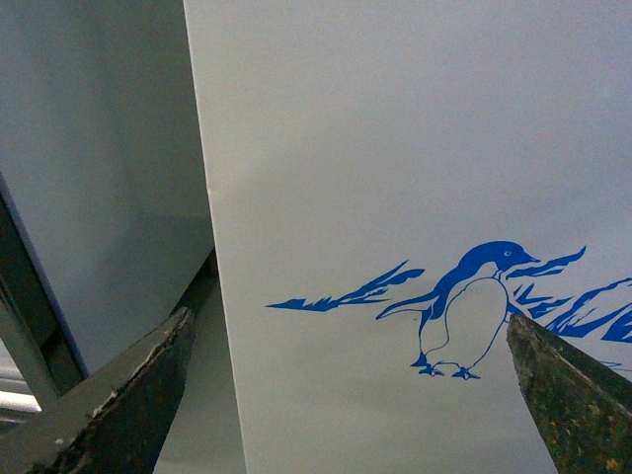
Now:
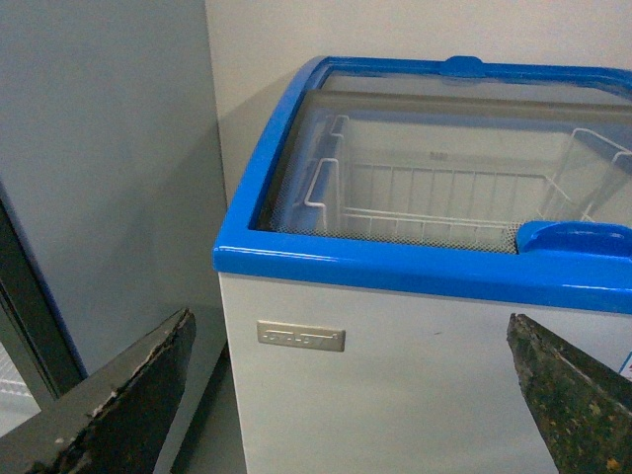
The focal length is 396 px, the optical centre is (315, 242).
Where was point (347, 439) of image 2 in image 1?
[345, 443]
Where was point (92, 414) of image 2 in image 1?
on the gripper
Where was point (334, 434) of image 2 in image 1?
[333, 438]
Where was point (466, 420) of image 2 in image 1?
[465, 424]
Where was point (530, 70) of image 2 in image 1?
hidden
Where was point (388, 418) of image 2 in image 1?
[387, 421]
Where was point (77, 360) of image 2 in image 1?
[77, 362]
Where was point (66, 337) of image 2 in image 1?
[66, 338]
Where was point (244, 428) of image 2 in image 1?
[243, 430]
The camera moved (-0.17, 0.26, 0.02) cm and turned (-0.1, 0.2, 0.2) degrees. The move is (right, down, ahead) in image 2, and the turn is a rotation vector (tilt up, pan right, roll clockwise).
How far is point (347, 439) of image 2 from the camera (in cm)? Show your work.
Match in image 1: (345, 443)
Lens distortion: small
Without the rotation = (345, 443) rotated by (0.1, -0.2, -0.2) degrees = (344, 442)
Disparity in x = 344 - 347 = -3 px, too small to triangulate
Depth by eye ≈ 38.0 cm
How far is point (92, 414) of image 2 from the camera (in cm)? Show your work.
Match in image 1: it moves with the camera, so can't triangulate
Depth by eye ≈ 6.3 cm
